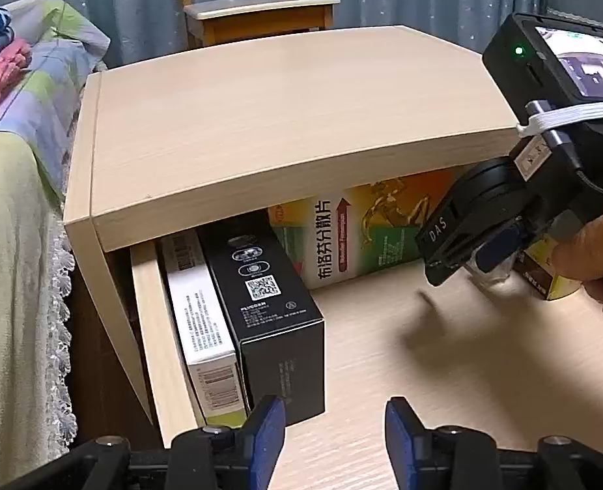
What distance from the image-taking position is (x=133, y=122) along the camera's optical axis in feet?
1.098

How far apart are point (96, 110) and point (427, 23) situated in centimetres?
174.8

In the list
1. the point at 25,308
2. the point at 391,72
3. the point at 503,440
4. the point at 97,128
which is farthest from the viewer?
the point at 25,308

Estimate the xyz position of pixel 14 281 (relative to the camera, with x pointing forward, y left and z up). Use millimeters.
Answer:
(456, 311, -32)

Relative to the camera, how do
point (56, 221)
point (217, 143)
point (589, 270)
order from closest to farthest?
point (589, 270)
point (217, 143)
point (56, 221)

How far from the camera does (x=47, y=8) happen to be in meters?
1.214

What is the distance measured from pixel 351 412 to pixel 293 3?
1201 millimetres

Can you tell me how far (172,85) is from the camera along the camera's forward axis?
0.406 m

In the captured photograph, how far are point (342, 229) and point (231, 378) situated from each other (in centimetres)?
14.5

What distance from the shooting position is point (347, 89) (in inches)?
14.09

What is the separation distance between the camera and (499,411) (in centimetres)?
26.3

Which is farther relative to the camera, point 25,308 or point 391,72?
point 25,308

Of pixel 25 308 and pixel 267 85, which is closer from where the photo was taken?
pixel 267 85

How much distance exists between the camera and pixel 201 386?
0.757ft

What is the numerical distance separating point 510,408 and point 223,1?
1.463 meters

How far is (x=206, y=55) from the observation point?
489mm

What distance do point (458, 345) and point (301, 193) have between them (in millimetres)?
147

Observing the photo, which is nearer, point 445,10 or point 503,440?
point 503,440

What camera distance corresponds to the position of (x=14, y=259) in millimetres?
475

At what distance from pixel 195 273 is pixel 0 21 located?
33.44 inches

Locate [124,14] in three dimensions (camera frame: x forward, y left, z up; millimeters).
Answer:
(1418, 599, 781)

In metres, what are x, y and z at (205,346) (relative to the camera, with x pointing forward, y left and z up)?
(0.227, 0.047, -0.048)

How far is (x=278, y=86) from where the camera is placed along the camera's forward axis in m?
0.372
